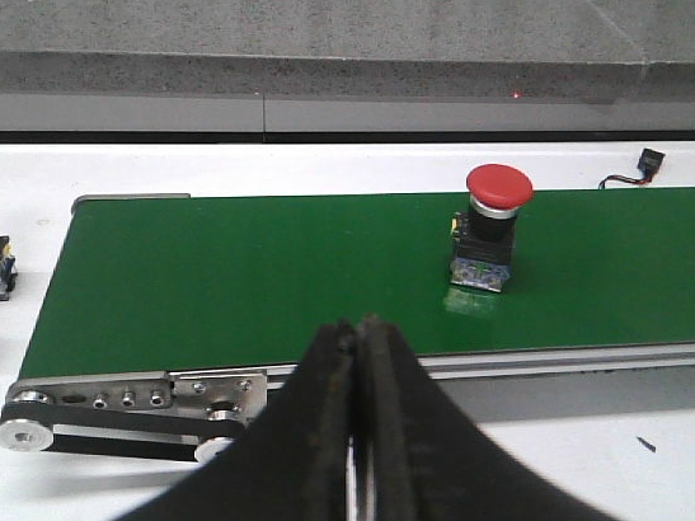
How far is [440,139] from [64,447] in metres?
0.46

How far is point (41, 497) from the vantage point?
1.165 feet

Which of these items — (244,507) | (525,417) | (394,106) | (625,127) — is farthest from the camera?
(625,127)

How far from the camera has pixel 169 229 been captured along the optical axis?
0.42 metres

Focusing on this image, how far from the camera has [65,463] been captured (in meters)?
0.37

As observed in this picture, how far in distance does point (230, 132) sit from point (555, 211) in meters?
0.33

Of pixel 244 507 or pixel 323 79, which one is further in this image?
pixel 323 79

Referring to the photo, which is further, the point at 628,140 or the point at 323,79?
the point at 628,140

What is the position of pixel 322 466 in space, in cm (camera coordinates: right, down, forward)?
(-0.3, 2.3, 7.1)

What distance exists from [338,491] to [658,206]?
1.526 ft

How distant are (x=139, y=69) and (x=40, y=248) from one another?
0.18 metres

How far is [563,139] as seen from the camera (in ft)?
2.18

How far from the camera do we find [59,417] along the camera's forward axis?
1.040ft

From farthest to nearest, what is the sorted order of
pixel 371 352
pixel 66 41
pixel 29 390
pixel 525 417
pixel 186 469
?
pixel 66 41
pixel 525 417
pixel 186 469
pixel 29 390
pixel 371 352

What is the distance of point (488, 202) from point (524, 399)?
0.475ft

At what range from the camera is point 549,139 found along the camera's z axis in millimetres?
663

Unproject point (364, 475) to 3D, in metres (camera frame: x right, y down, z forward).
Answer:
(0.003, 0.037, 0.109)

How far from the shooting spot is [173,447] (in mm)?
348

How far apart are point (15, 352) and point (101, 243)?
0.316ft

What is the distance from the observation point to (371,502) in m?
0.10

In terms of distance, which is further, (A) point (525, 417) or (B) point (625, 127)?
(B) point (625, 127)

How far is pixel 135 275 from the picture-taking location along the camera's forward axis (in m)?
0.39

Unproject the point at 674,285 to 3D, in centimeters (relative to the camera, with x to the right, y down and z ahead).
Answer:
(21.2, 1.6, 40.8)
